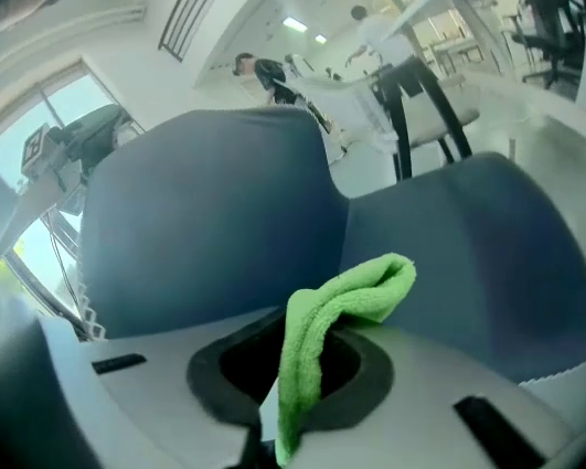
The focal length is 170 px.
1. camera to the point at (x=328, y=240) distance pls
12.4 inches
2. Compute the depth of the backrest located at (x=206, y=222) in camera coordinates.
9.0 inches
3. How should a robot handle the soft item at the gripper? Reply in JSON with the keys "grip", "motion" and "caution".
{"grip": "pinch a thick fold firmly enough that it does not slip", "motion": "lift and move it smoothly", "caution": "keep the loose end from snagging on nearby edges"}
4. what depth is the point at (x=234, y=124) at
10.5 inches
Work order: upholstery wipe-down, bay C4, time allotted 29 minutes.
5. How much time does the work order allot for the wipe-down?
The work order allots 29 minutes.
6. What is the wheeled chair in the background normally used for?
It is normally used for sitting at a desk.
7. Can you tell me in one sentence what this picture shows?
A gripper's wide-angle camera shows a bright green cloth in front of blue-grey padded surfaces, with people and furniture in a bright room behind.
